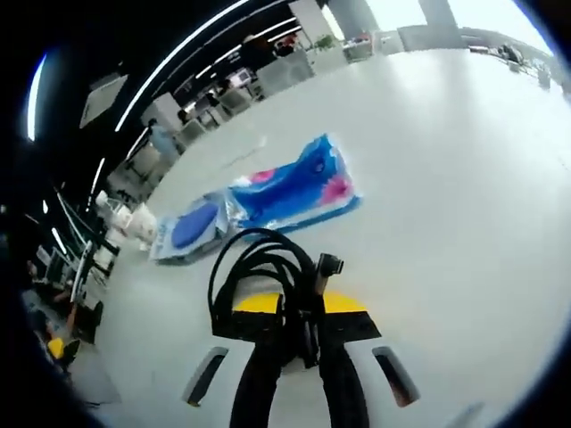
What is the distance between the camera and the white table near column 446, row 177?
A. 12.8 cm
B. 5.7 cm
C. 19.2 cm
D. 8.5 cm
A
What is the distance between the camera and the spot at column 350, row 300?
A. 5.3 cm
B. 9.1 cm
B
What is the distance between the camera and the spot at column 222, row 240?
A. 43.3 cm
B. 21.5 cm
B
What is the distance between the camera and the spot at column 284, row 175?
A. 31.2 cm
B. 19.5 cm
B
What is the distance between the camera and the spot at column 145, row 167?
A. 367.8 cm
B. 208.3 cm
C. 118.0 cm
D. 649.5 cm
A
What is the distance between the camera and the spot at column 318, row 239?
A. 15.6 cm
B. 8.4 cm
A
